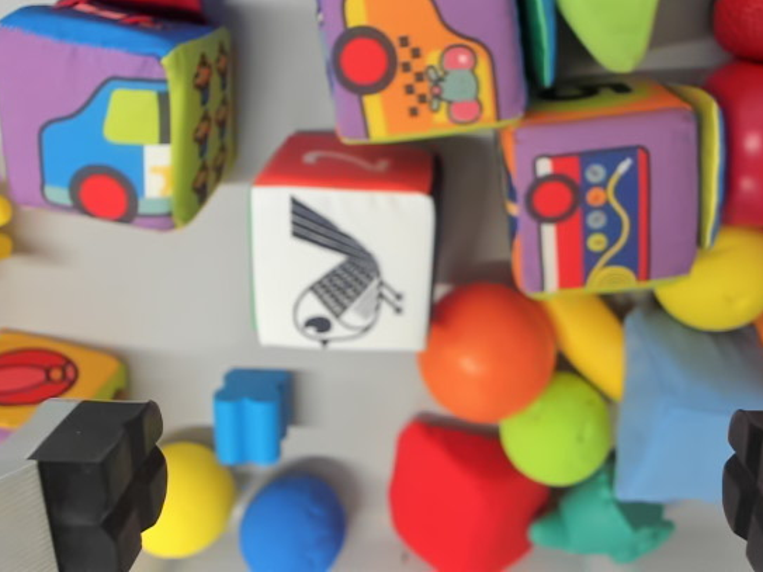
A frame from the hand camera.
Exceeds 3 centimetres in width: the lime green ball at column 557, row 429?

yes

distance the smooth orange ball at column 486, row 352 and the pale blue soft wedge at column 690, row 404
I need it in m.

approx. 0.10 metres

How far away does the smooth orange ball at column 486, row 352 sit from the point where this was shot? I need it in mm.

approx. 344 millimetres

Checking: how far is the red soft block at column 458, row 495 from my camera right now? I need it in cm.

approx. 39 centimetres

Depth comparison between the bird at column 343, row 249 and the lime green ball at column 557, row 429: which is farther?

the lime green ball

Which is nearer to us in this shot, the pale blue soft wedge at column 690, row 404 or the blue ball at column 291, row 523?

the pale blue soft wedge

